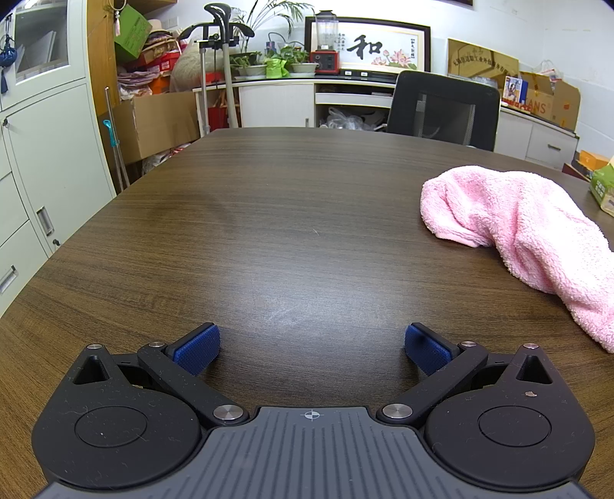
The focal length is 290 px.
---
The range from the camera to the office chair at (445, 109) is 920 millimeters.
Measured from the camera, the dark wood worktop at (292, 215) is 258 millimeters away.
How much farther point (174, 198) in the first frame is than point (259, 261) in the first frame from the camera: 87 millimeters.
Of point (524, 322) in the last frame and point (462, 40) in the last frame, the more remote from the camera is point (462, 40) in the last frame.
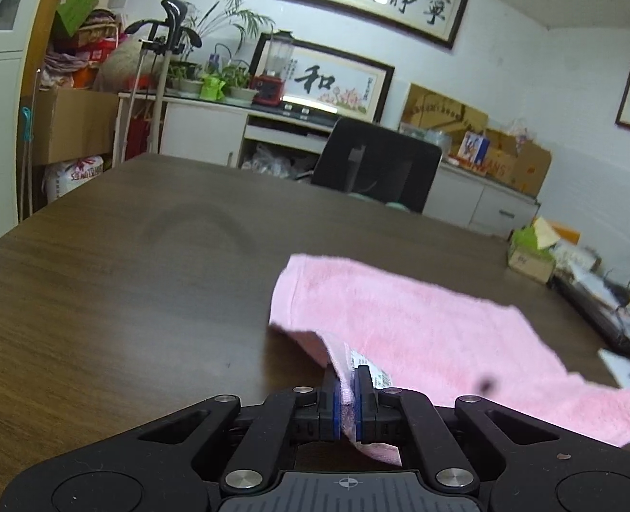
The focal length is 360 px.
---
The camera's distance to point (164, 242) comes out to 386 millimeters.
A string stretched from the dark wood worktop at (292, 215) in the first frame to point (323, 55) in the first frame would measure 1630 millimeters.
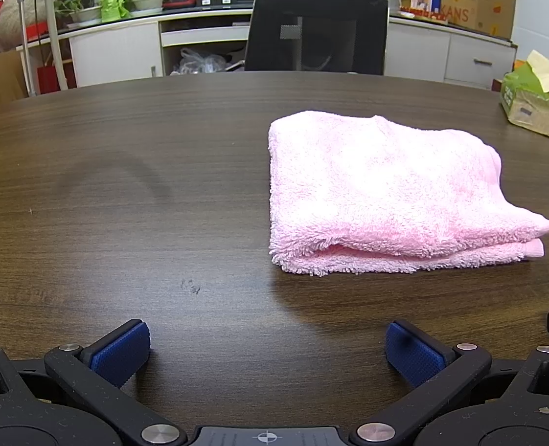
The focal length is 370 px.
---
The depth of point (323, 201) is 179 millimeters.
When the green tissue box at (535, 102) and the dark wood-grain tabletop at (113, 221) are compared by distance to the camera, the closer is the dark wood-grain tabletop.
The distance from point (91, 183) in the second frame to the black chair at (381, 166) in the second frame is 1036 millimeters.
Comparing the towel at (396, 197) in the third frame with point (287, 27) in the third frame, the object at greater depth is point (287, 27) in the third frame.
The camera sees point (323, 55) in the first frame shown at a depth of 1387 millimeters.
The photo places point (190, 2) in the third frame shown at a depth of 1476 millimeters.
